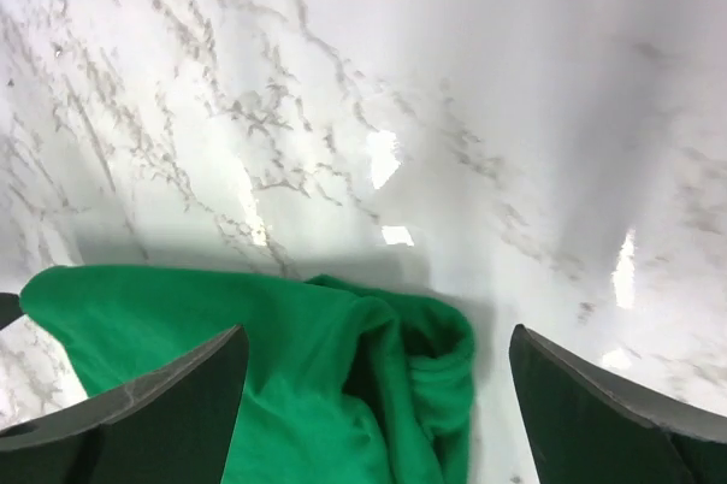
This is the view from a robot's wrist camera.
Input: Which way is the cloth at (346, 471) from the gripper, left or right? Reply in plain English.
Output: To line up with the cloth at (346, 471), the gripper must shift left.
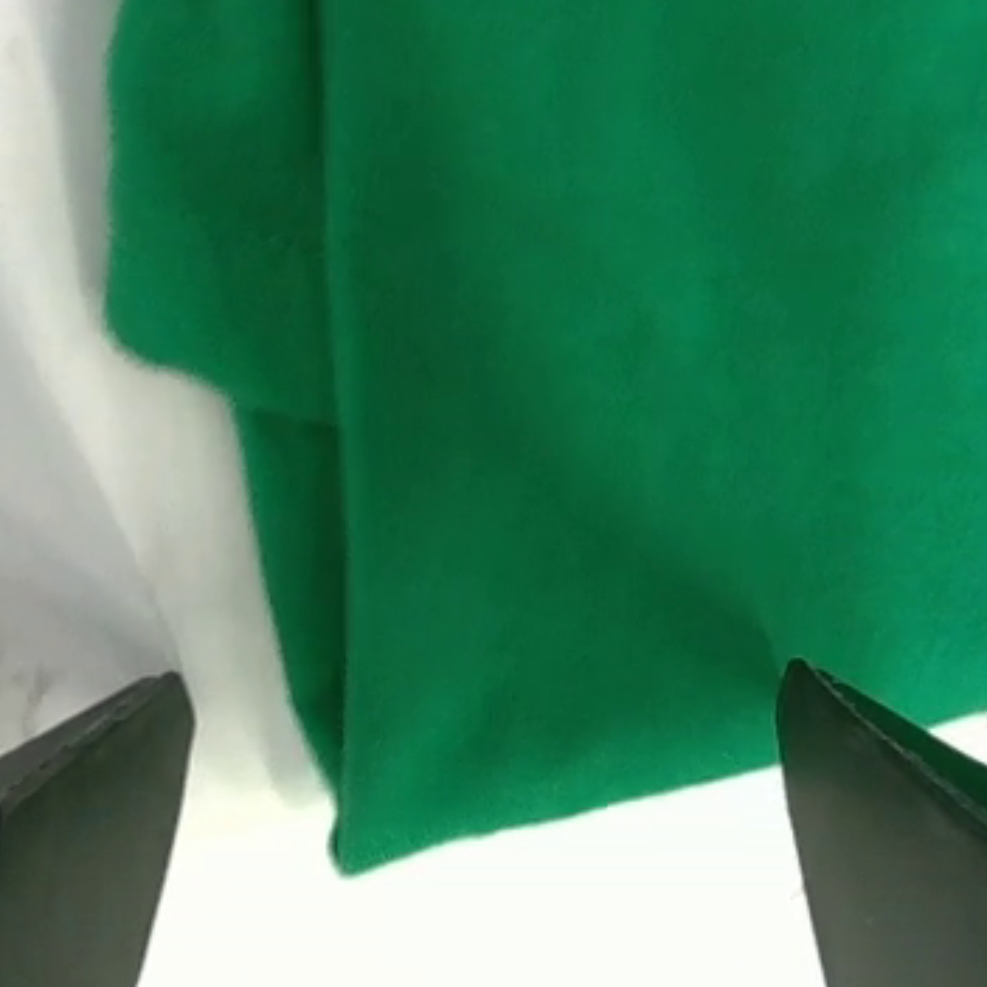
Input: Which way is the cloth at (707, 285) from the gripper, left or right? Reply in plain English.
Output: To line up with the cloth at (707, 285), the gripper must shift right.
